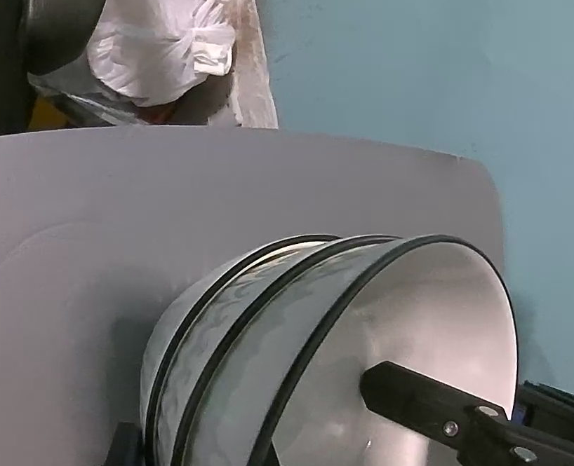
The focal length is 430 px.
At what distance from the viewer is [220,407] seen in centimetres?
8.3

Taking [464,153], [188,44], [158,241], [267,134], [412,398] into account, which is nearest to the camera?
[412,398]

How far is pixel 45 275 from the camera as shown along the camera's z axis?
0.447 feet

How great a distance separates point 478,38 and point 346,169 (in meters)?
0.202

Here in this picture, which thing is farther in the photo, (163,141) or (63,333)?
(163,141)

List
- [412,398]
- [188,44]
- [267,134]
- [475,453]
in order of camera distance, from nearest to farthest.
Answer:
1. [475,453]
2. [412,398]
3. [267,134]
4. [188,44]

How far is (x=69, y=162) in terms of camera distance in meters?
0.144

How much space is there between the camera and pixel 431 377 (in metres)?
0.149

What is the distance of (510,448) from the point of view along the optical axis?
95 mm

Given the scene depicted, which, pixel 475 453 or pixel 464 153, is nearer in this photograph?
pixel 475 453

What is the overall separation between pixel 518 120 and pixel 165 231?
0.902 ft

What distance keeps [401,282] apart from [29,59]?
0.776 feet

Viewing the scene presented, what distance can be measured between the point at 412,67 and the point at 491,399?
31.4cm

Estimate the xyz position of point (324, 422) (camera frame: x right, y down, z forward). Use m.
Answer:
(0.015, 0.066, 0.142)

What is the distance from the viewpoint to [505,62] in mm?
288

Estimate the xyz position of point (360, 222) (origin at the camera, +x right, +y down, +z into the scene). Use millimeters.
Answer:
(38, -6, 222)

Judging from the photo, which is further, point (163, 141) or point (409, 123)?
point (409, 123)

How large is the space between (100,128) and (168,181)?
0.034 m

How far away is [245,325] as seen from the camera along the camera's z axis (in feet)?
0.306

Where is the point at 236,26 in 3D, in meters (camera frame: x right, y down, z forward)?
(-0.056, -0.306, 0.581)

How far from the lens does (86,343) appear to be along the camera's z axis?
0.469ft

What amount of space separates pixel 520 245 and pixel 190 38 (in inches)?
17.73

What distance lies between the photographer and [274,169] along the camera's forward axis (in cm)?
19.4
